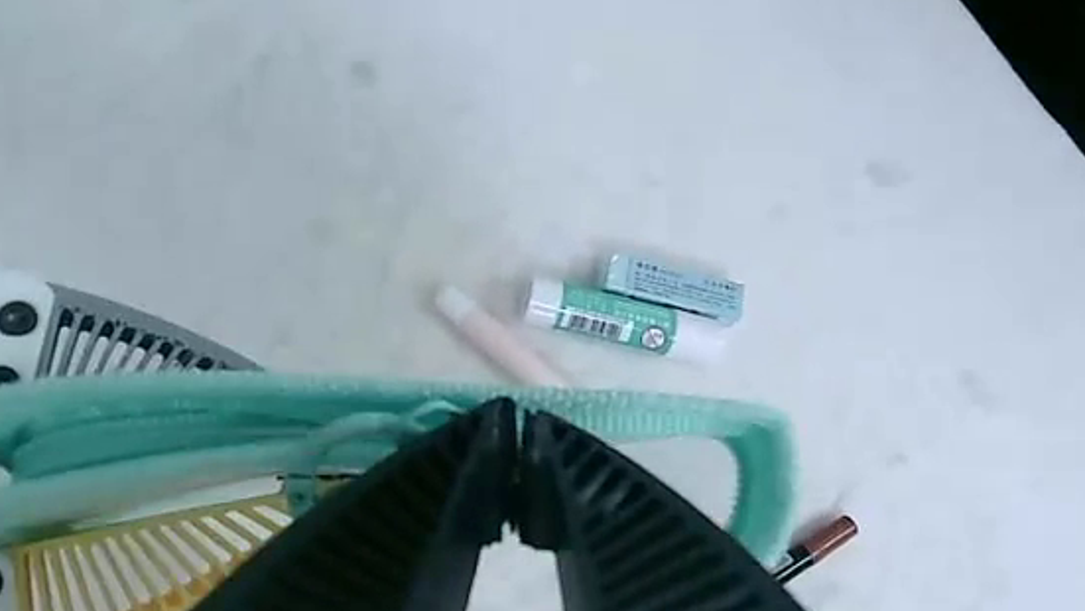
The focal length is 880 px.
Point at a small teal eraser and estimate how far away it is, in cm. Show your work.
Position in the image: (633, 276)
Endpoints: (608, 268), (742, 306)
Size in pixels = √((742 − 608)² + (306 − 268)²) = 139 px
Physical size ≈ 5.8 cm
Depth = focal length × physical size ÷ size in pixels = 880 × 5.8 ÷ 139 = 36.7 cm
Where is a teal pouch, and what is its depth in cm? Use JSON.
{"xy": [91, 448], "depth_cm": 14.5}
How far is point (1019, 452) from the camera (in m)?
0.381
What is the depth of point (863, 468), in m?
0.367
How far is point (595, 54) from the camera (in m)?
0.376
